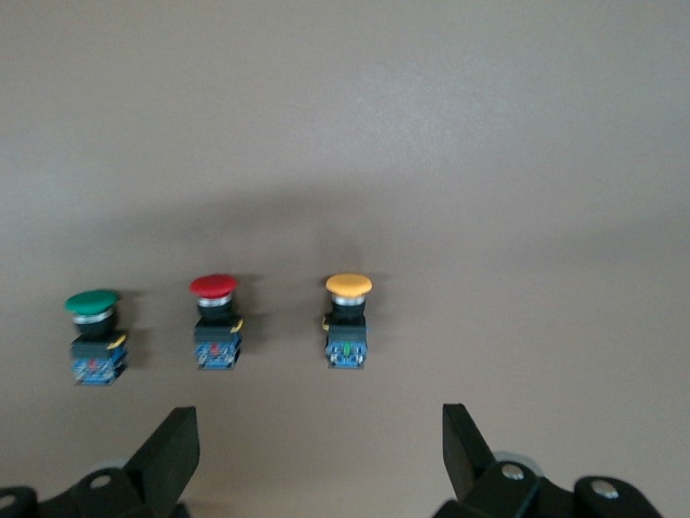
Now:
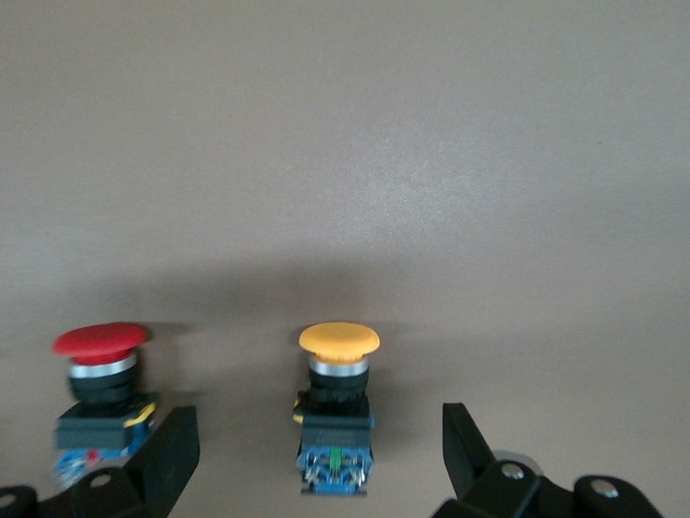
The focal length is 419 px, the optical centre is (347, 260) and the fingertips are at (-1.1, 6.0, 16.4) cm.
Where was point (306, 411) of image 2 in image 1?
[330, 323]
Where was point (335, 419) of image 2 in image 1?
[346, 327]
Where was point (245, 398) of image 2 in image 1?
[293, 317]
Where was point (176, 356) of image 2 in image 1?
[252, 294]
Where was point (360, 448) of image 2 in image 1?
[360, 342]
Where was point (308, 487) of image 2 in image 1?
[332, 364]
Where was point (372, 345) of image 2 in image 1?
[368, 288]
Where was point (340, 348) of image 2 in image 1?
[349, 289]
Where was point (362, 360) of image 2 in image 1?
[362, 296]
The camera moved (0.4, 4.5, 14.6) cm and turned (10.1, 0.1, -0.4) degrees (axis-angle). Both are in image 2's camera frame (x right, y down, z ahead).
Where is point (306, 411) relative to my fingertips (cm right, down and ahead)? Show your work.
Same point in image 1: (330, 323)
Lens distortion: small
Corrected for the turn = (330, 323) rotated by (-10.1, -0.1, 0.4) degrees = (328, 401)
Parallax in x = 328 − 306 = 22 px
Pixels from centre = 328 − 347 = -19 px
Depth = (focal length × move right − pixels from centre × move ahead) / parallax = (419 × 0.4 − (-19) × 14.6) / 22 = (167.6 − (-277.4)) / 22 = 445 / 22 = 20.2 cm
Right of the camera = (x − centre x) × depth / focal length = (306 − 347) × 20.2 / 419 = -2.0 cm
Down from the camera = (y − centre y) × depth / focal length = (411 − 260) × 20.2 / 419 = 7.3 cm
From the fingertips = (right, down, depth) − fingertips = (-2.0, 7.3, 20.2) − (-1.1, 6.0, 16.4) = (-0.9, 1.3, 3.8) cm
Between the fingers? no
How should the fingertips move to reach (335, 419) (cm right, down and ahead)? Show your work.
Same point in image 1: (346, 327)
Lens distortion: small, but the point shifts too little to triangulate reliably
Depth ≈ 19.9 cm
Right of the camera = (x − centre x) × depth / focal length = (335 − 347) × 19.9 / 419 = -0.6 cm
Down from the camera = (y − centre y) × depth / focal length = (419 − 260) × 19.9 / 419 = 7.6 cm
From the fingertips = (right, down, depth) − fingertips = (-0.6, 7.6, 19.9) − (-1.1, 6.0, 16.4) = (0.5, 1.6, 3.5) cm
Between the fingers? no
